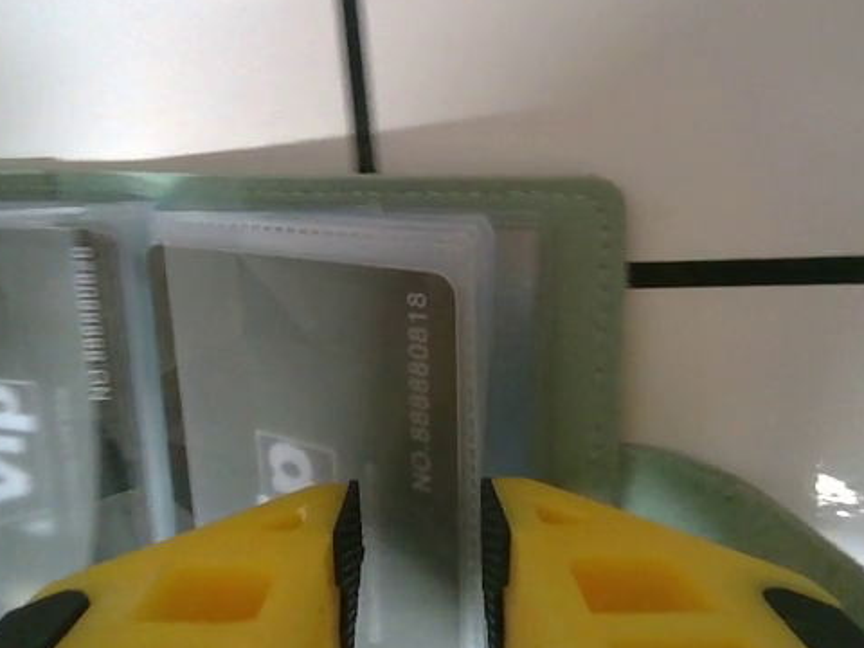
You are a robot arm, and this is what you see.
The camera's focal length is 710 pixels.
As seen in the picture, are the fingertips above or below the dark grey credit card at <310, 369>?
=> below
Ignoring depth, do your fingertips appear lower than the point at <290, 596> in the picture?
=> no
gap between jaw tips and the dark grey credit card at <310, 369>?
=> roughly 2.5cm
